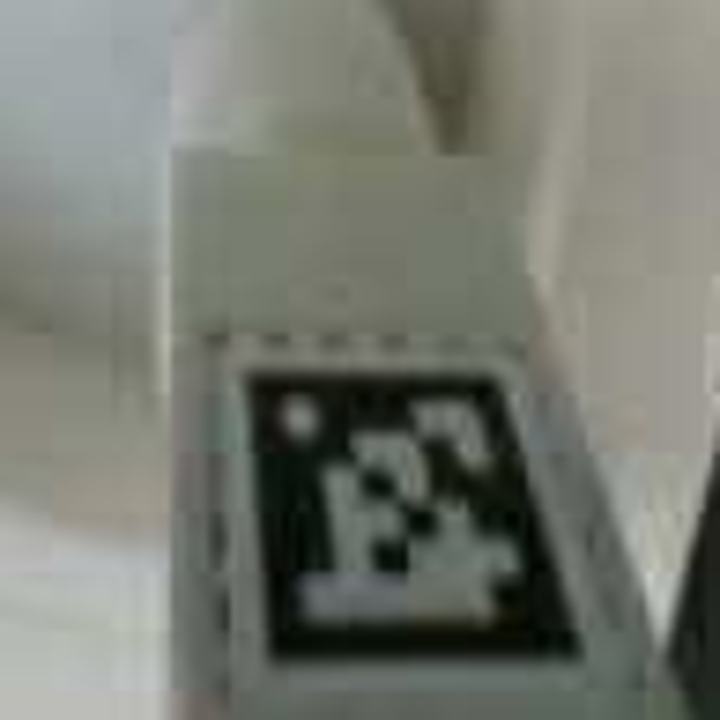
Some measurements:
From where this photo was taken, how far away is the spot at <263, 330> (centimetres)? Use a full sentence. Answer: Measured from the camera, the spot at <263, 330> is 9 centimetres away.
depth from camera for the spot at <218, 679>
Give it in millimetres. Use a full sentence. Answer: In this image, the depth of the spot at <218, 679> is roughly 71 millimetres.
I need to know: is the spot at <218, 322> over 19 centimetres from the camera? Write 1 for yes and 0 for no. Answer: 0
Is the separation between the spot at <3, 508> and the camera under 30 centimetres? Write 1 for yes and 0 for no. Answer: 1
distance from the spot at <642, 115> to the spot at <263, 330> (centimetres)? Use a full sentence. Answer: The actual distance between the spot at <642, 115> and the spot at <263, 330> is close to 5 centimetres.
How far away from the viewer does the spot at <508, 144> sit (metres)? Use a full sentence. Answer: From the lens, the spot at <508, 144> is about 0.13 metres away.
